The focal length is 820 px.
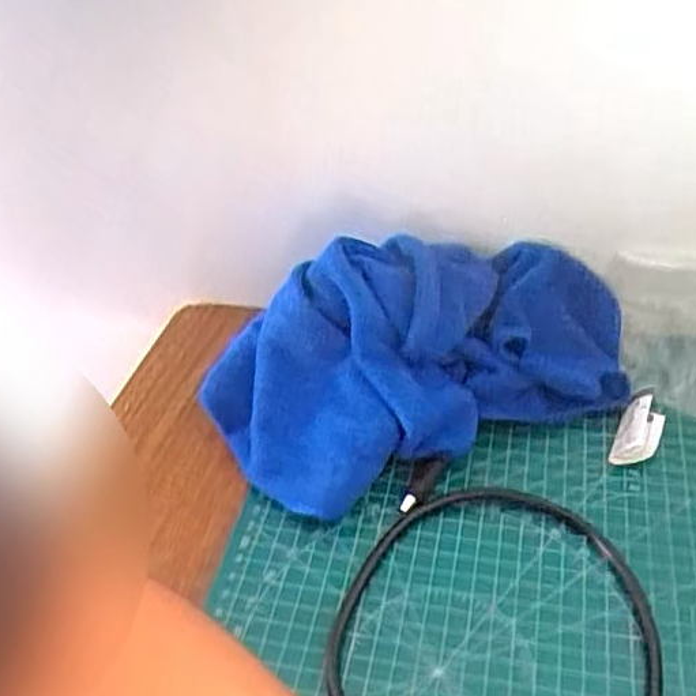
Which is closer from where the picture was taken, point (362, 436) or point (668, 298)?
point (362, 436)

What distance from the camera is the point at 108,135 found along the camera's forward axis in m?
0.584

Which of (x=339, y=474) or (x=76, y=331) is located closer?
(x=339, y=474)

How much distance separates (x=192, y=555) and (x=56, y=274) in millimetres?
353

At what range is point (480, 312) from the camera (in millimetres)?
459

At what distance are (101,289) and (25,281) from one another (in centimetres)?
7.4

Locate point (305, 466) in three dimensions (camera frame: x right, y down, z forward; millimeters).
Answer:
(-23, 63, 437)

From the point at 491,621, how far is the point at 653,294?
0.765ft

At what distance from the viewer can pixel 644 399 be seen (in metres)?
0.441

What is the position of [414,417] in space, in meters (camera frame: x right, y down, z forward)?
(0.036, 0.037, 0.435)

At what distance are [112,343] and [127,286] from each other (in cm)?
5.7

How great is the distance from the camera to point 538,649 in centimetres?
36.4

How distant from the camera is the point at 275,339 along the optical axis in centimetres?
45.8

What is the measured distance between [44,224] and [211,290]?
0.495ft

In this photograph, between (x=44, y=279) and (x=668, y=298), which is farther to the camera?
(x=44, y=279)

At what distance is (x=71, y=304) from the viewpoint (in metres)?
0.690

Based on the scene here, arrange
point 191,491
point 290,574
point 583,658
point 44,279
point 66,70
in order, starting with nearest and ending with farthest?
point 583,658, point 290,574, point 191,491, point 66,70, point 44,279

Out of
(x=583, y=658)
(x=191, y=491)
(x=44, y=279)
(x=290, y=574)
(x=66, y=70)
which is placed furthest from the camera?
(x=44, y=279)

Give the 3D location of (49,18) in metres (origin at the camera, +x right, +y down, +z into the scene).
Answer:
(-0.206, -0.227, 0.560)

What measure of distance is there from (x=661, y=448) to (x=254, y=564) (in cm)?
22.6

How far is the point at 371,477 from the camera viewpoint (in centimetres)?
43.1

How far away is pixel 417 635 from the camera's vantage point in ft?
1.234

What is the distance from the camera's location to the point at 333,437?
0.436 meters
